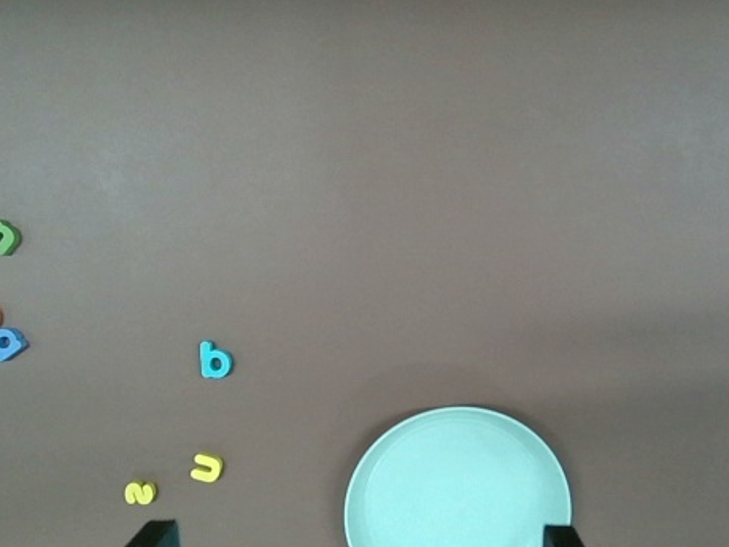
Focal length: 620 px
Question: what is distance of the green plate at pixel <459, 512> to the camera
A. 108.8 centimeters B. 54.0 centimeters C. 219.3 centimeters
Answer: B.

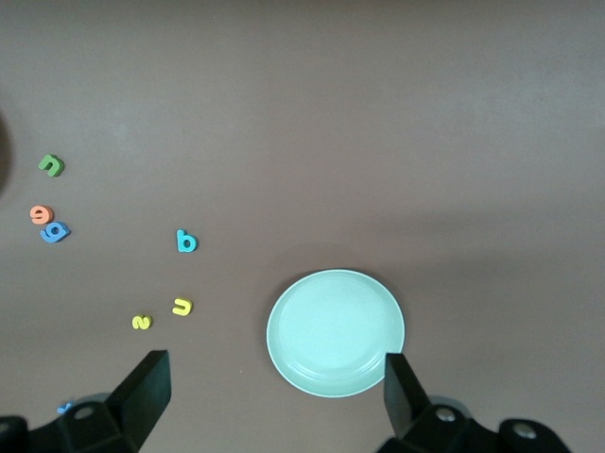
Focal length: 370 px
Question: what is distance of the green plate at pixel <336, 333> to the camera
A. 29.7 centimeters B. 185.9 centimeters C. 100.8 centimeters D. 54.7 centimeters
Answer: D.

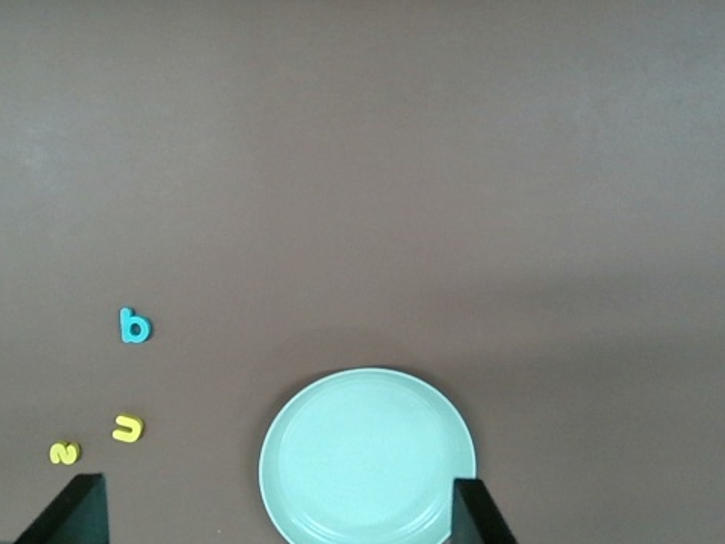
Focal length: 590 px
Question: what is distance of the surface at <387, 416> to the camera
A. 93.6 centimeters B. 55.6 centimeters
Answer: B.

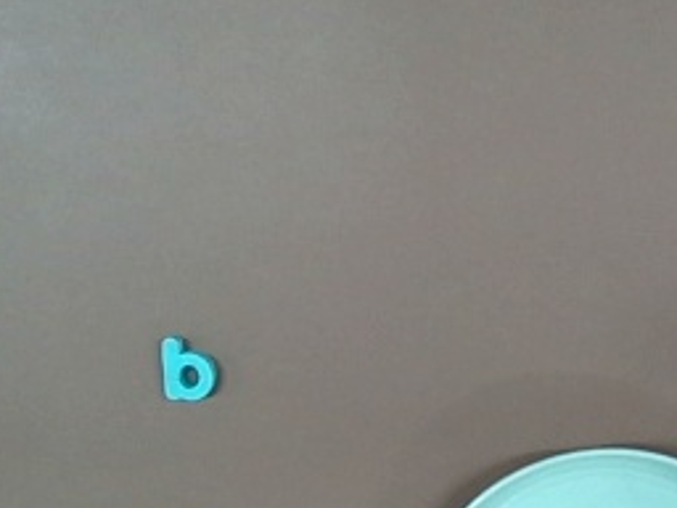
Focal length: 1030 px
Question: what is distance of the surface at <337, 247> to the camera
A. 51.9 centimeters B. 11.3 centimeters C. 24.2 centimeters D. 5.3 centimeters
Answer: A.

